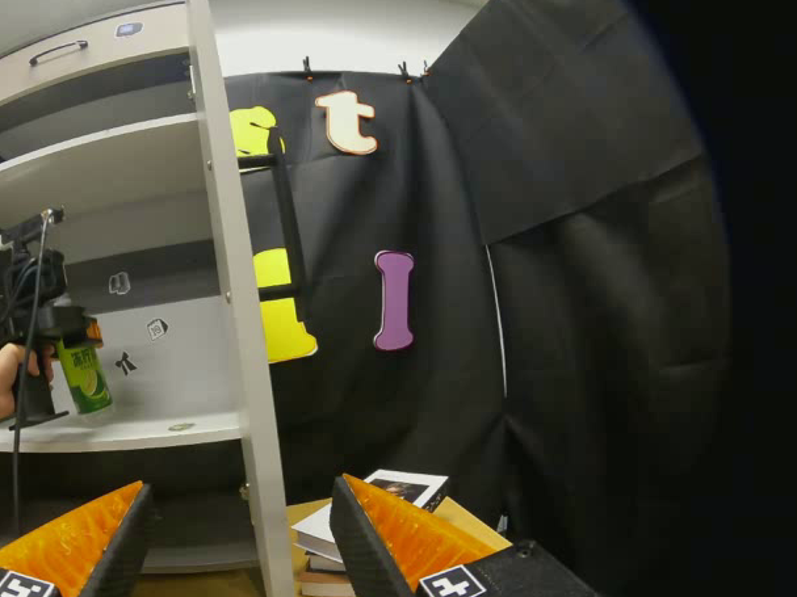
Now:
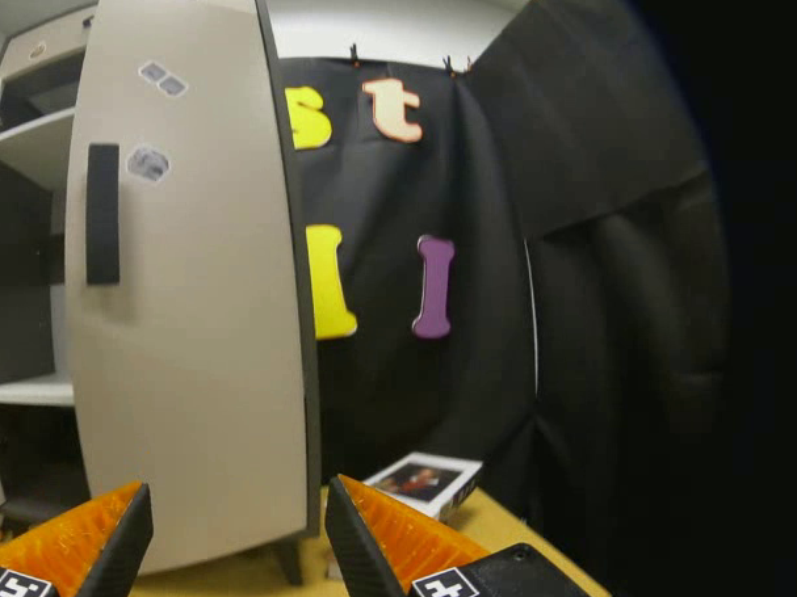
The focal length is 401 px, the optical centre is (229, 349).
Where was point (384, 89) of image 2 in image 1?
[337, 103]
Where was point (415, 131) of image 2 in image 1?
[370, 143]
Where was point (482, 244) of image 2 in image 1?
[442, 254]
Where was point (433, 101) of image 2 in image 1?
[389, 110]
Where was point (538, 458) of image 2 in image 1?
[514, 459]
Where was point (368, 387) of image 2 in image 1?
[331, 405]
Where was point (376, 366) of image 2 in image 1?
[338, 384]
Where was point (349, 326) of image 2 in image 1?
[310, 346]
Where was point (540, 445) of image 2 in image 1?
[514, 446]
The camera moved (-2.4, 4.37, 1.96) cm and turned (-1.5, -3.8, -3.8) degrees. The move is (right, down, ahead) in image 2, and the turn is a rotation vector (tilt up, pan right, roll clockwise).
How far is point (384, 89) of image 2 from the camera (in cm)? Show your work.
In image 1: (337, 103)
Lens distortion: too large to triangulate
Depth ≈ 77.6 cm
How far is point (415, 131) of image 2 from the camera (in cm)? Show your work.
In image 1: (370, 143)
Lens distortion: too large to triangulate
Depth ≈ 78.8 cm
